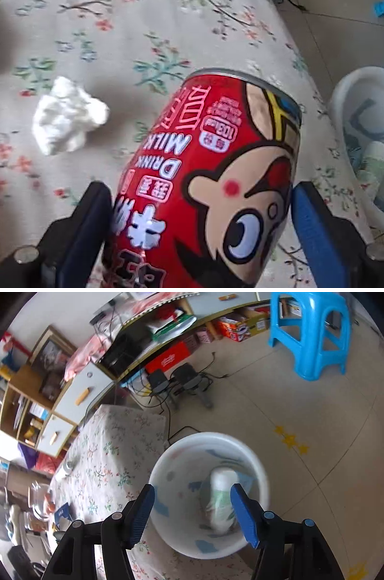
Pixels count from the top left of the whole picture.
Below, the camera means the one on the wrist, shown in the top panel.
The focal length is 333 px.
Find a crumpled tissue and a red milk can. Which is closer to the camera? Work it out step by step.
Crumpled tissue: at (69, 117), depth ~ 17.5 cm
Red milk can: at (208, 203), depth ~ 8.8 cm
Comparison: 8.8 < 17.5
Closer to the camera: red milk can
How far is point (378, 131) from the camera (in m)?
0.417
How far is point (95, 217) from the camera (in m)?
0.089
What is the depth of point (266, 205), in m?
0.094
